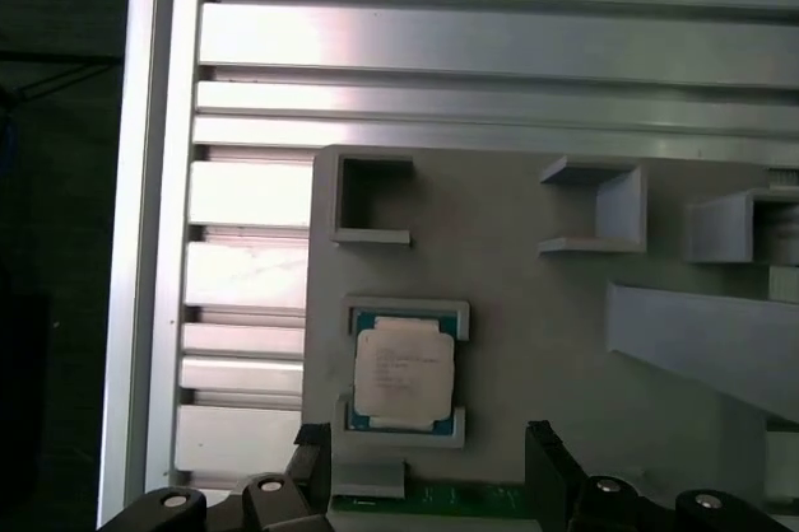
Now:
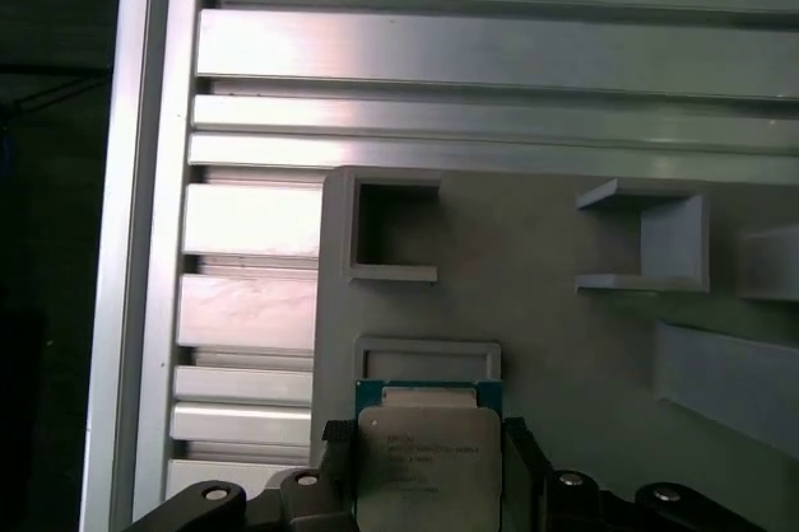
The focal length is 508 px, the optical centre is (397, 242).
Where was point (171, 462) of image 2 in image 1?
[180, 408]
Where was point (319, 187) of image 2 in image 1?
[310, 164]
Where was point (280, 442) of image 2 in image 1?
[278, 390]
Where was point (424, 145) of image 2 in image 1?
[405, 126]
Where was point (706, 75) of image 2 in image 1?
[659, 63]
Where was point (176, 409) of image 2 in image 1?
[184, 361]
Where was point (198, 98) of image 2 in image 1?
[201, 84]
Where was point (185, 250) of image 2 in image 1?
[191, 220]
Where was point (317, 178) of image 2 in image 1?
[310, 156]
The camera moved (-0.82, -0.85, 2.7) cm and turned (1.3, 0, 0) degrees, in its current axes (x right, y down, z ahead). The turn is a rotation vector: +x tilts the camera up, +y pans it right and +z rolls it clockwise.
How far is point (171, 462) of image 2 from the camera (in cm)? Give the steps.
Match in image 1: (180, 408)
Lens distortion: small
Without the rotation = (180, 408) rotated by (-1.3, 0, 0) degrees = (178, 421)
Parallax in y = 421 - 462 = -41 px
Pixels from centre = 421 - 242 = 179 px
Depth = (focal length · move down - pixels from centre · move ahead) / parallax = (508 · (-0.85) - 179 · 2.7) / (-41) = (-431.8 - 483.3) / (-41) = -915.1 / (-41) = 22.3 cm
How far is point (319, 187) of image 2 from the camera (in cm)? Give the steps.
Match in image 1: (310, 164)
Lens distortion: small
Without the rotation = (310, 164) rotated by (-1.3, 0, 0) degrees = (310, 176)
Parallax in y = 176 - 187 = -11 px
Pixels from centre = 176 - 242 = -66 px
Depth = (focal length · move down - pixels from centre · move ahead) / parallax = (508 · (-0.85) - (-66) · 2.7) / (-11) = (-431.8 - (-178.2)) / (-11) = -253.6 / (-11) = 23.1 cm
